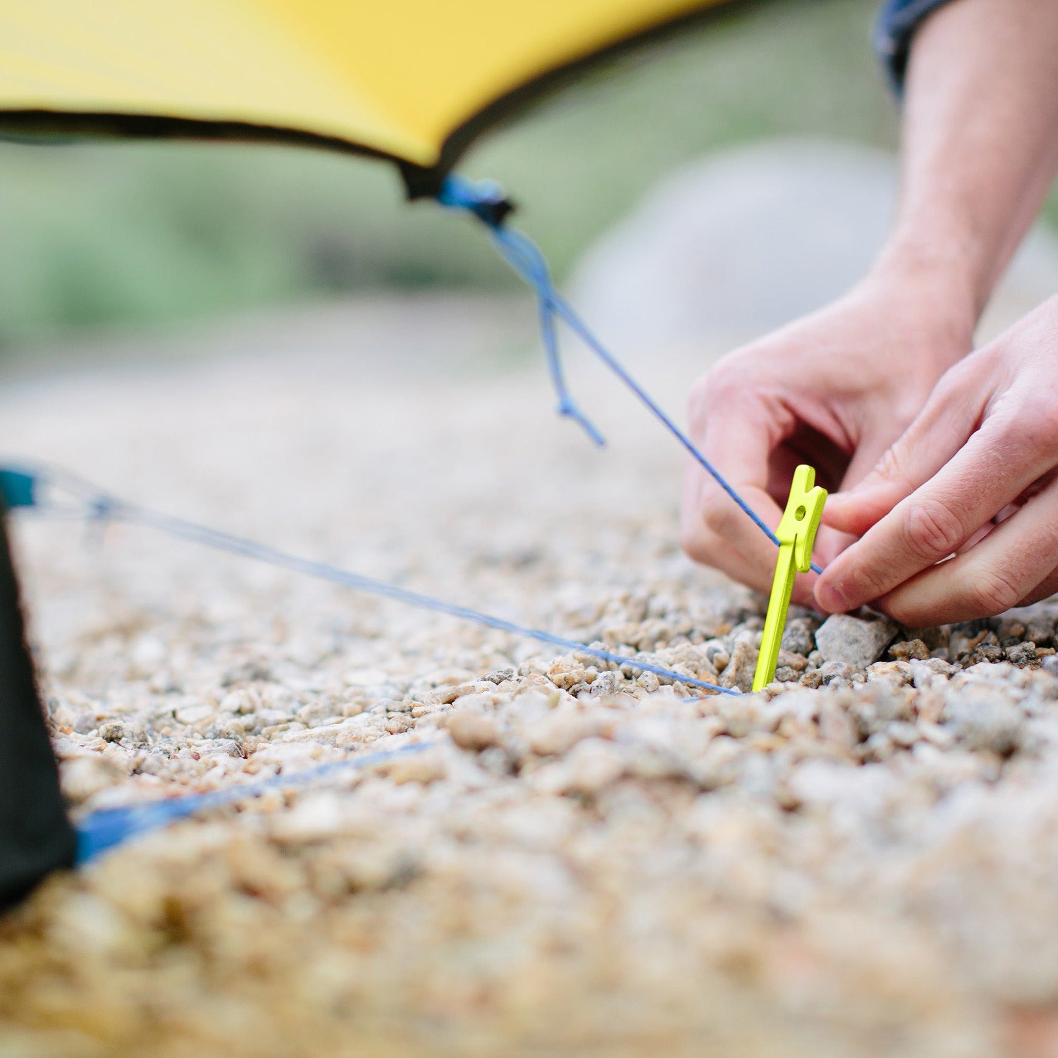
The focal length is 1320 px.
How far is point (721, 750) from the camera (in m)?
0.564
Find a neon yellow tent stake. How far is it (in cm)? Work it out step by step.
Position in the image: (789, 565)
Edges: (757, 690), (810, 467)
Span in pixels = sqrt((810 - 757)^2 + (690 - 467)^2) = 229 px
Actual span ≈ 11.5 cm
Distance = focal length * actual span / span in pixels = 1320 * 11.5 / 229 = 66.3 cm
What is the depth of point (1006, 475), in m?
0.626
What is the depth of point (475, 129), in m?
0.983
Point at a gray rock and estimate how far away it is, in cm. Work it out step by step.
Position in the image: (854, 639)
Edges: (816, 642), (895, 634)
Span in pixels = sqrt((895 - 816)^2 + (642 - 634)^2) = 79 px
Actual span ≈ 4.2 cm
Distance = focal length * actual span / span in pixels = 1320 * 4.2 / 79 = 70.2 cm
